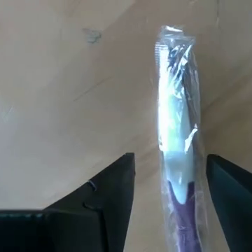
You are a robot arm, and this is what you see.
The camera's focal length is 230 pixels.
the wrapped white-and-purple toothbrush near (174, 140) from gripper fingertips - 0.019 meters.
